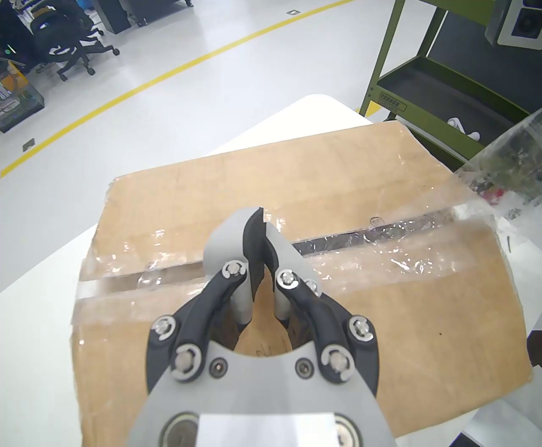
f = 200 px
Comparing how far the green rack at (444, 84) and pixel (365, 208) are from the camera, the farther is the green rack at (444, 84).
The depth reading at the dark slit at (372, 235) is 0.155 meters.
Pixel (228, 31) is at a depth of 2.031 meters.
